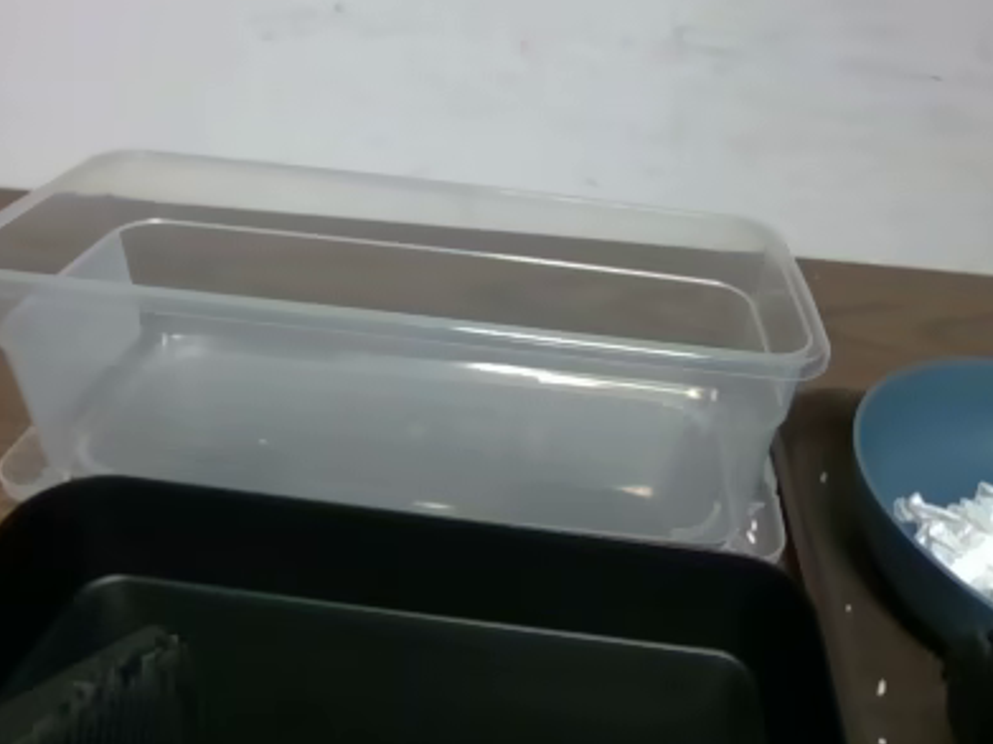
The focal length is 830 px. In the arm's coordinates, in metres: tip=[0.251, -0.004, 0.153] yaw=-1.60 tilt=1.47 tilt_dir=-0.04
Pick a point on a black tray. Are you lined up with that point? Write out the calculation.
Black tray: at (468, 676)
Where the gripper would land, going straight down: below the picture
Gap right in the picture ≈ -0.015 m
Gap up in the picture ≈ 0.124 m
Picture right, in the arm's axes = (cos(yaw), sin(yaw)) = (cos(-1.60), sin(-1.60)) = (-0.029, -1.000)
Picture up, in the arm's axes = (-sin(yaw), cos(yaw)) = (1.000, -0.029)
Move = gap right × picture right + gap up × picture up = -0.015 × (-0.029, -1.000) + 0.124 × (1.000, -0.029) = (0.124, 0.011) m
New position = tip + move = (0.251, -0.004) + (0.124, 0.011) = (0.375, 0.007) m
Distance to move = √(0.124² + 0.011²) = 0.124 m
Lined up (within 0.02 m)? 0.124 ≥ 0.02, so no
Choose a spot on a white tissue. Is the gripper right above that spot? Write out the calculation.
White tissue: at (976, 531)
Where the gripper would land, going straight down: below the picture
Gap right in the picture ≈ 0.169 m
Gap up in the picture ≈ 0.169 m
Picture right, in the arm's axes = (cos(yaw), sin(yaw)) = (cos(-1.60), sin(-1.60)) = (-0.029, -1.000)
Picture up, in the arm's axes = (-sin(yaw), cos(yaw)) = (1.000, -0.029)
Move = gap right × picture right + gap up × picture up = 0.169 × (-0.029, -1.000) + 0.169 × (1.000, -0.029) = (0.164, -0.174) m
New position = tip + move = (0.251, -0.004) + (0.164, -0.174) = (0.415, -0.178) m
Distance to move = √(0.164² + (-0.174)²) = 0.239 m
Lined up (within 0.02 m)? 0.239 ≥ 0.02, so no
